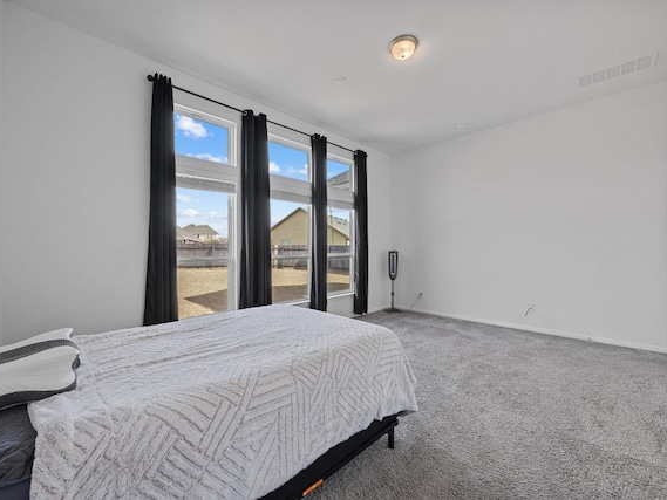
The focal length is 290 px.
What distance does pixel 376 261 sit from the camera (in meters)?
5.67

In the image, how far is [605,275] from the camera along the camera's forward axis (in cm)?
365

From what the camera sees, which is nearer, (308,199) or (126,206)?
(126,206)

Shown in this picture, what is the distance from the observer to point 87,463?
858mm

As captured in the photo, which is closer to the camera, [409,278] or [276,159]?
[276,159]

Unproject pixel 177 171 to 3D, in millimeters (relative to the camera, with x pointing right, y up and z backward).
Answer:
(-1671, 844, -3190)

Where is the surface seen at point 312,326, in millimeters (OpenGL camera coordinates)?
(-139, -510, -1967)

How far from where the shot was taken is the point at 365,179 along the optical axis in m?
5.22

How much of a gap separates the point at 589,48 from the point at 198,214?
4.26 meters

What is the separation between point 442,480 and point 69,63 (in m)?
4.08

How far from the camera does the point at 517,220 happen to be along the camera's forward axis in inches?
172

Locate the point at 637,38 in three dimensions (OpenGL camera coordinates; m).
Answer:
(2.70, 1.88, -2.54)

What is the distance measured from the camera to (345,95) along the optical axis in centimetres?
359

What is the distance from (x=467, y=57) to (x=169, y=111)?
9.79ft

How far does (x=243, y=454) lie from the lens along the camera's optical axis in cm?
109

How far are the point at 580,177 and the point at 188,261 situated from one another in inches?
197

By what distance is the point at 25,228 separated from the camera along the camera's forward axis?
7.65ft

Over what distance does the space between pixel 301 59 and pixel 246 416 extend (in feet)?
10.1

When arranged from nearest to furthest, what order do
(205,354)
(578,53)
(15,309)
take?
1. (205,354)
2. (15,309)
3. (578,53)

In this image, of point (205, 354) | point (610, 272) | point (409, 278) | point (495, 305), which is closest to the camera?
point (205, 354)

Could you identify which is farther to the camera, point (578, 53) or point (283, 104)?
point (283, 104)

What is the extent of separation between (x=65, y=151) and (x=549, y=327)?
583cm

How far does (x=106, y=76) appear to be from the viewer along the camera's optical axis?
8.86 ft
